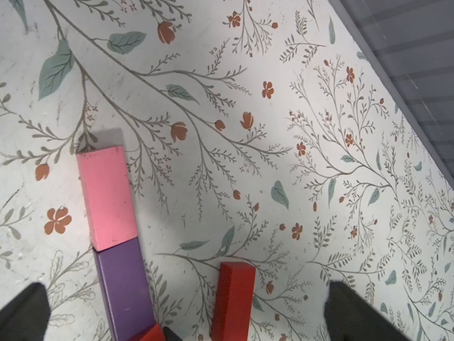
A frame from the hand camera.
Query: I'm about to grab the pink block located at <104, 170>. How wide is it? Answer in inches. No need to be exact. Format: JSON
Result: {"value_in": 1}
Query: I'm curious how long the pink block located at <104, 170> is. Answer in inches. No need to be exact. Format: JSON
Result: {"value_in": 2}
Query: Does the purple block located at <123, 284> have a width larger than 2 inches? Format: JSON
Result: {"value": false}
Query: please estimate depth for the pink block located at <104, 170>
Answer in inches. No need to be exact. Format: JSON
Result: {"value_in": 7}
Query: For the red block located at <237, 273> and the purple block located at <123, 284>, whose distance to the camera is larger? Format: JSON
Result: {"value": "red block"}
